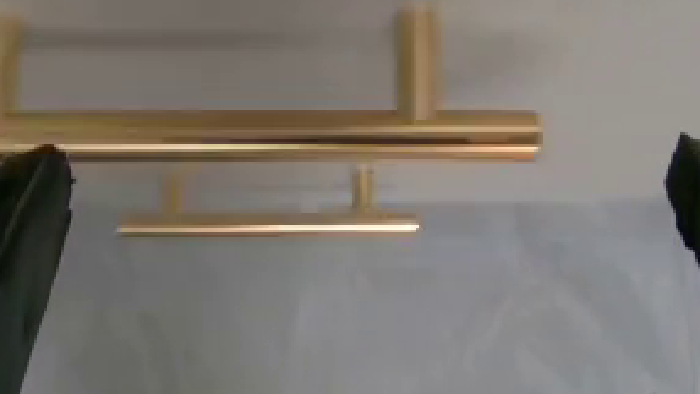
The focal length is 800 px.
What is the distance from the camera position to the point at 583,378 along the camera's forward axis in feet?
1.81

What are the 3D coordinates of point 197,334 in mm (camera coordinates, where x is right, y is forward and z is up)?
(-108, 560, -96)

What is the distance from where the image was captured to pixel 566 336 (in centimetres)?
55.5

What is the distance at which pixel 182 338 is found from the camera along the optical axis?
560 millimetres

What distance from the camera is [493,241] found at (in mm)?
560

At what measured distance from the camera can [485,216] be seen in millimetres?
561

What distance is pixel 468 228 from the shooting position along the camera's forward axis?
1.838 feet

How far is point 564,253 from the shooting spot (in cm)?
55.9

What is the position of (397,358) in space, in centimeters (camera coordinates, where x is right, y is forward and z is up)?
(3.2, 55.5, -11.1)

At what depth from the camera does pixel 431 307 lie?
558 mm

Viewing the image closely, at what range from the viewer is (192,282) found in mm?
563
